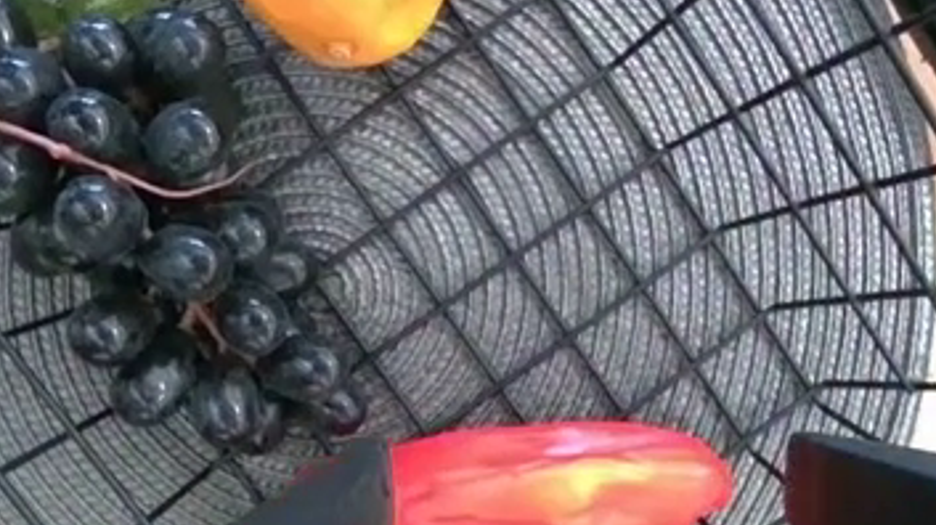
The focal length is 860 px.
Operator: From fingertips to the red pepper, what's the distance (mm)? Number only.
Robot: 118
